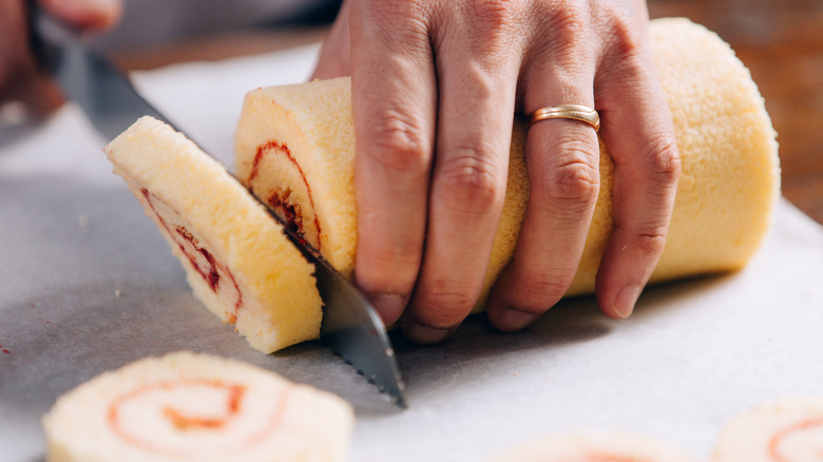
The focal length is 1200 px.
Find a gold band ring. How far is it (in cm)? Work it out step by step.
Position in the image: (567, 114)
Edge pixels: (530, 114), (599, 116)
Size in the image = √((599 - 530)² + (116 - 114)²) = 69 px
Actual size ≈ 1.9 cm
Distance from the camera = focal length × actual size / size in the image = 1200 × 1.9 / 69 = 33.0 cm
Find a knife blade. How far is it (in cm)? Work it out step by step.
Position in the image: (127, 109)
Edge pixels: (29, 14), (405, 403)
Size in the image = √((405 - 29)² + (403 - 14)²) = 541 px
Actual size ≈ 18.1 cm
Distance from the camera = focal length × actual size / size in the image = 1200 × 18.1 / 541 = 40.1 cm
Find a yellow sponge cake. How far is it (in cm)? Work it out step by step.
Position in the image: (704, 124)
Edge pixels: (240, 167), (776, 162)
Size in the image = √((776 - 240)² + (167 - 162)²) = 536 px
Actual size ≈ 16.2 cm
Distance from the camera = focal length × actual size / size in the image = 1200 × 16.2 / 536 = 36.3 cm
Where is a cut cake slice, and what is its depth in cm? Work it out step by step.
Position in the image: (221, 237)
Edge pixels: (130, 128), (307, 339)
Size in the image = √((307 - 130)² + (339 - 128)²) = 275 px
Actual size ≈ 7.6 cm
Distance from the camera = focal length × actual size / size in the image = 1200 × 7.6 / 275 = 33.2 cm
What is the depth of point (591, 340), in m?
0.35
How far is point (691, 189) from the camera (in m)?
0.36
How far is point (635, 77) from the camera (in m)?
0.35
